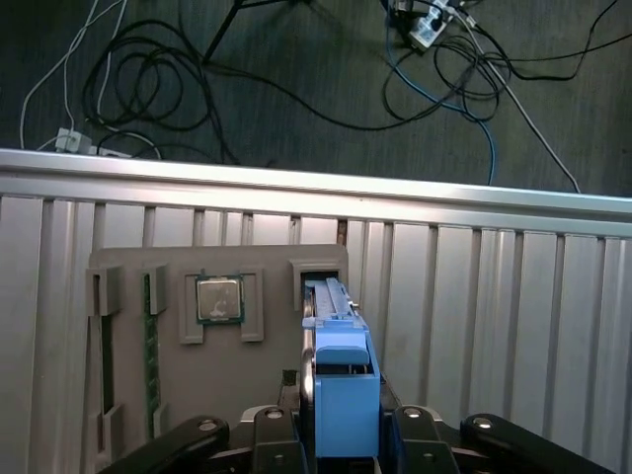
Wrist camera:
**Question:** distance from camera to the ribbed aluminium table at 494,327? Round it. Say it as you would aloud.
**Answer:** thirty-four centimetres

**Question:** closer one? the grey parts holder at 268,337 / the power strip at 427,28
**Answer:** the grey parts holder

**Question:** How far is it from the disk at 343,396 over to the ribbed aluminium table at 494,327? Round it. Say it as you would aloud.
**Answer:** twenty-seven centimetres

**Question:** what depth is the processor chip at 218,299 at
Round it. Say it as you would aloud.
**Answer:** thirty-one centimetres

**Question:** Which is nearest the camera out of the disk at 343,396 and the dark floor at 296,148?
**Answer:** the disk

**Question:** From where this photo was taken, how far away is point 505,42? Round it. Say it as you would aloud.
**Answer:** one hundred nineteen centimetres

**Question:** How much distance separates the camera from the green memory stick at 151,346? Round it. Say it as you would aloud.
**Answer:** thirty centimetres

